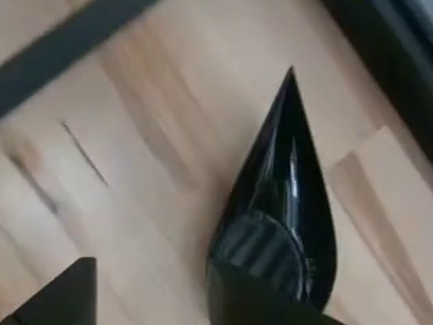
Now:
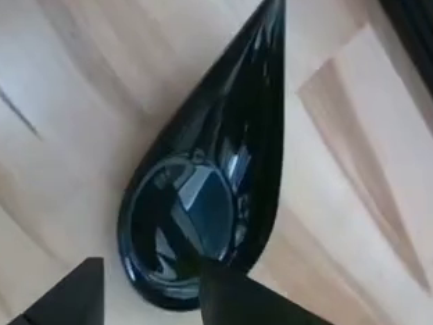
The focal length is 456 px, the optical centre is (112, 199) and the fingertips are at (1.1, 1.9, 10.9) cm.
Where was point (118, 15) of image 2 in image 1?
[179, 107]
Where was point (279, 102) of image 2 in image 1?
[319, 175]
